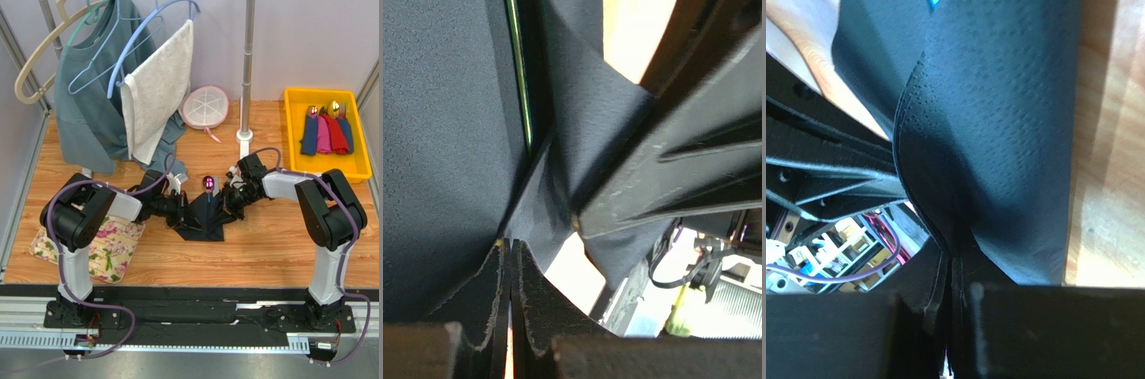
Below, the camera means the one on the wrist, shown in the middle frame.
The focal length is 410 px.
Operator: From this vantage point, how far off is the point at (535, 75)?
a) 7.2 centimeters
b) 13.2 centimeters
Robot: b)
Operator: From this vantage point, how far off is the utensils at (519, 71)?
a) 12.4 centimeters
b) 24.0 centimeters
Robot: a)
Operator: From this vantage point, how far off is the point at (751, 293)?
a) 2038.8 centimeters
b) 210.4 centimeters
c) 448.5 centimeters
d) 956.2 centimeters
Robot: c)
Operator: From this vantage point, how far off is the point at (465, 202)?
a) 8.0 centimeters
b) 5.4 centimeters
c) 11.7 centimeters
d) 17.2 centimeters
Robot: c)
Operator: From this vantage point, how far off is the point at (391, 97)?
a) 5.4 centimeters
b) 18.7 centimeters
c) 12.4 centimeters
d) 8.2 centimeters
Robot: d)
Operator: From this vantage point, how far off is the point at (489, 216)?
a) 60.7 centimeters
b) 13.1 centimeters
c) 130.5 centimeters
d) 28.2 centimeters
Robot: b)
